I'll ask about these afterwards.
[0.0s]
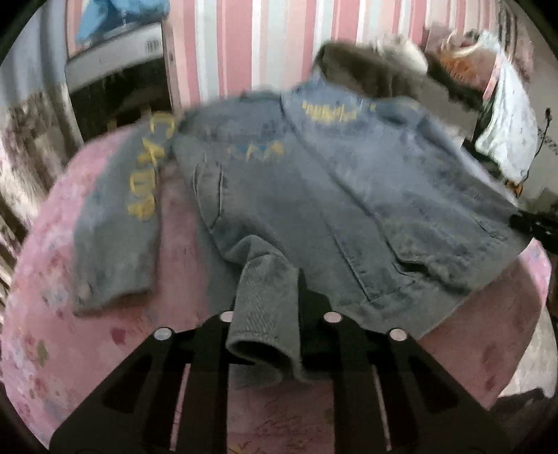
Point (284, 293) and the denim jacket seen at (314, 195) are 15.6cm apart.
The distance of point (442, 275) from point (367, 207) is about 10.8cm.
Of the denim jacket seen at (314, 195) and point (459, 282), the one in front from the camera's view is point (459, 282).
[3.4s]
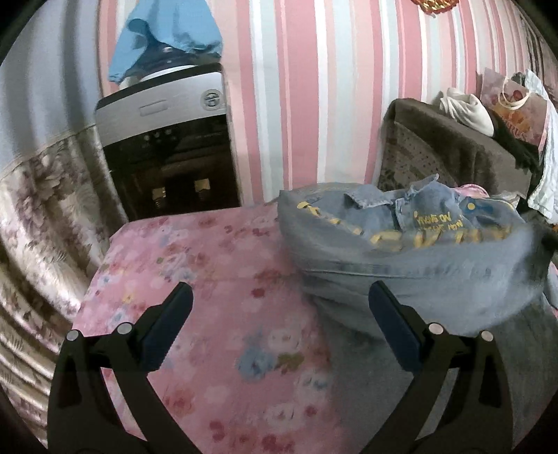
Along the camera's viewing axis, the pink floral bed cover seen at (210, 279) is 28.0cm out.
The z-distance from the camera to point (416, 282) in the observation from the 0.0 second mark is 14.7cm.
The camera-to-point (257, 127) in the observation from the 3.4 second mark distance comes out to 75.7cm.
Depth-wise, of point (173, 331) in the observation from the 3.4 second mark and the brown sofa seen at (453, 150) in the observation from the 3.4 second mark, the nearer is point (173, 331) in the observation from the 3.4 second mark.
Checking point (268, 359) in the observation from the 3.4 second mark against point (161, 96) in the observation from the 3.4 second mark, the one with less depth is point (268, 359) in the observation from the 3.4 second mark.
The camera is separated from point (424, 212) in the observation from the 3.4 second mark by 34.2cm.
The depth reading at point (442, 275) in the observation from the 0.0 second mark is 14.7cm.
